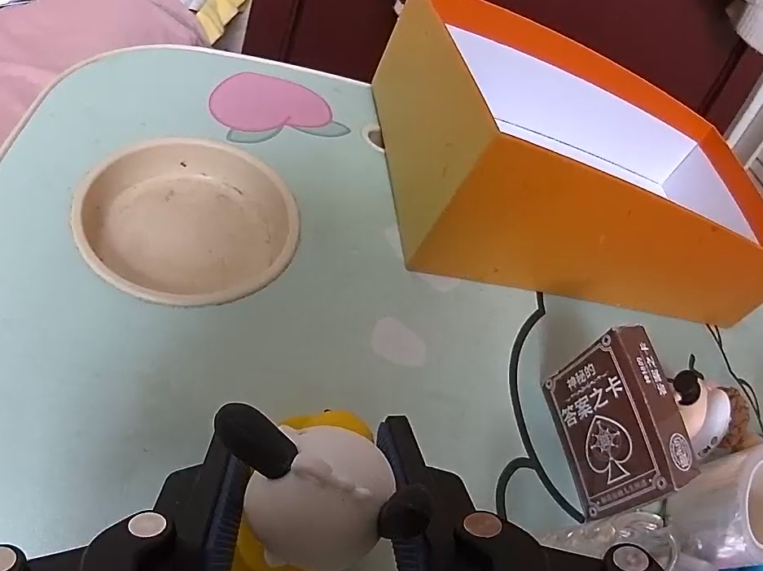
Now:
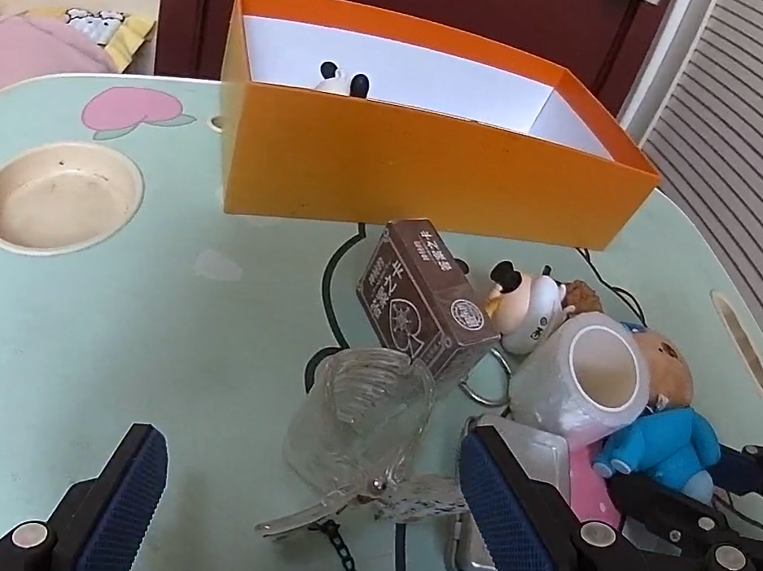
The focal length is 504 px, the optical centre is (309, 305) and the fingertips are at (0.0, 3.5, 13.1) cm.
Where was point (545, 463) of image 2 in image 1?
out of view
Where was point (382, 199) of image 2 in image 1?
[574, 273]
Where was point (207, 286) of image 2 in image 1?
[390, 373]
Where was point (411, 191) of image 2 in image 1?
[604, 268]
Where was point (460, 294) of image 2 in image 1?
[674, 425]
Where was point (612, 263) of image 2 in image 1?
[735, 346]
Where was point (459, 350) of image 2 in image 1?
[670, 492]
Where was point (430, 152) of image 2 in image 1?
[639, 235]
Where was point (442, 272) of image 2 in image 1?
[660, 399]
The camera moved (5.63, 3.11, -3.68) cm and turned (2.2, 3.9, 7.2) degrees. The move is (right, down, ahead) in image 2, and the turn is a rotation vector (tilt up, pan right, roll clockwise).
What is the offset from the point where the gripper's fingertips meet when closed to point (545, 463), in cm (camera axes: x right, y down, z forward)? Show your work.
In image 1: out of view, so can't triangulate
Depth ≈ 15.0 cm
Right of the camera ≈ 7.9 cm
Down from the camera ≈ 5.3 cm
From the fingertips = (right, down, depth) − fingertips = (7.9, 5.3, 15.0) − (0.0, 3.5, 13.1) = (7.9, 1.8, 1.9) cm
Between the fingers? no
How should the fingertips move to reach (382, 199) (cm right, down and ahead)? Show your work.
In image 1: (574, 273)
Lens distortion: too large to triangulate
Depth ≈ 22.3 cm
Right of the camera = (x − centre x) × depth ÷ focal length = (382 − 309) × 22.3 ÷ 504 = 3.2 cm
Down from the camera = (y − centre y) × depth ÷ focal length = (199 − 305) × 22.3 ÷ 504 = -4.7 cm
From the fingertips = (right, down, depth) − fingertips = (3.2, -4.7, 22.3) − (0.0, 3.5, 13.1) = (3.2, -8.2, 9.2) cm
Between the fingers? no
